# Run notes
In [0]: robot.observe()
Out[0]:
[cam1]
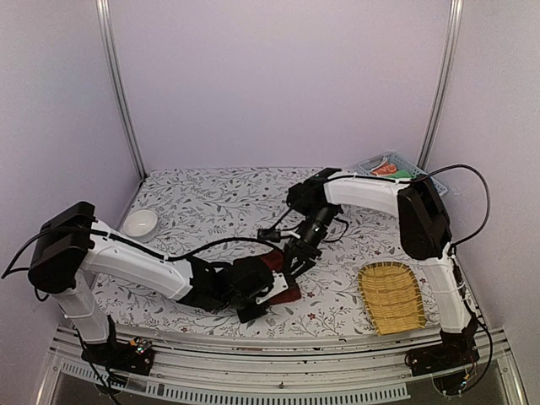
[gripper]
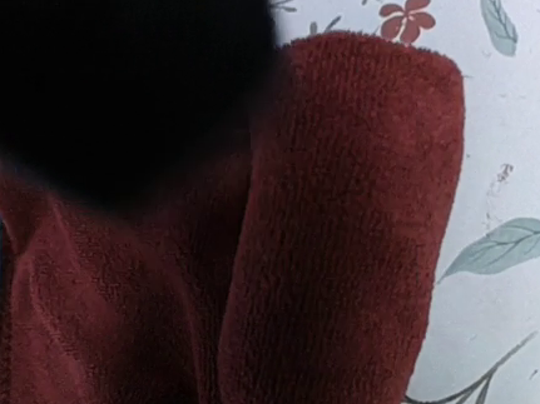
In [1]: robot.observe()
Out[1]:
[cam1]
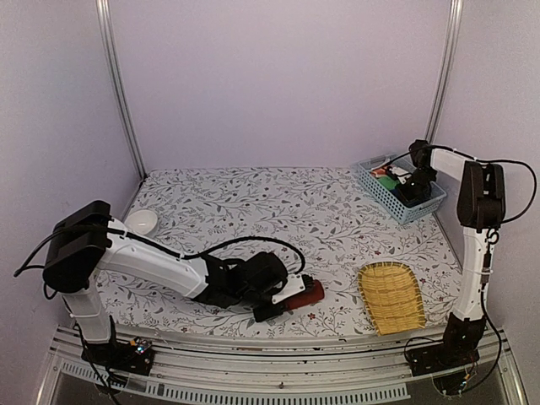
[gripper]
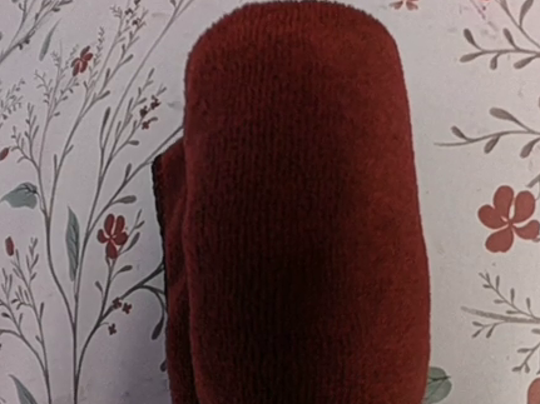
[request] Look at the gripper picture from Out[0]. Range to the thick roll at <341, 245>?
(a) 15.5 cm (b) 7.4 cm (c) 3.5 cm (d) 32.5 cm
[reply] b
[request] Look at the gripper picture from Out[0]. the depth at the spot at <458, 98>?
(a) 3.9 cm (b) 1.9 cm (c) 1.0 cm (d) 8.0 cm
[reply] d
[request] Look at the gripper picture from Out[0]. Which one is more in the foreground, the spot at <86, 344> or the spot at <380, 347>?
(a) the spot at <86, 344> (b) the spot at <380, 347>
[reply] b
